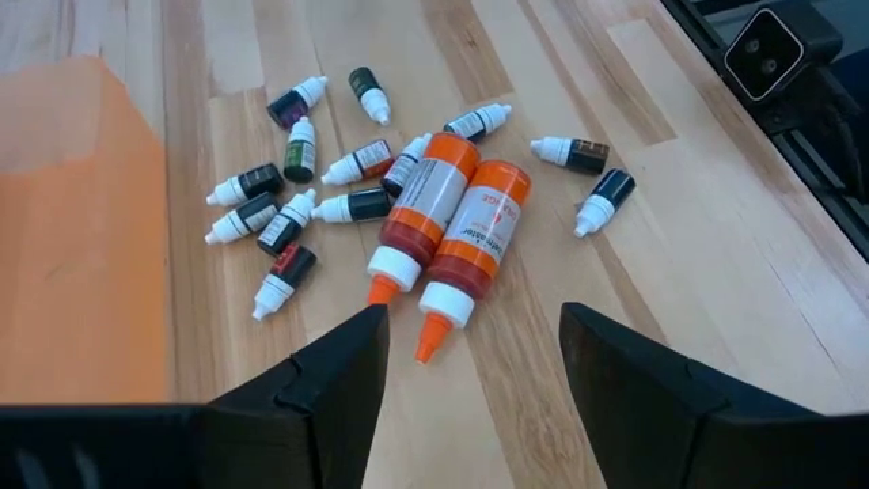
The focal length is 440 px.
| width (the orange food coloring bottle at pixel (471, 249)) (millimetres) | 33 |
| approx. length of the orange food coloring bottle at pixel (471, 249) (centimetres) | 12.0 |
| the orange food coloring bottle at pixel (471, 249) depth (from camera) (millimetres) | 232 |
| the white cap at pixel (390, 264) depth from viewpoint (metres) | 0.236 |
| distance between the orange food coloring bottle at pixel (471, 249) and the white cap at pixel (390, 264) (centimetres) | 4.4 |
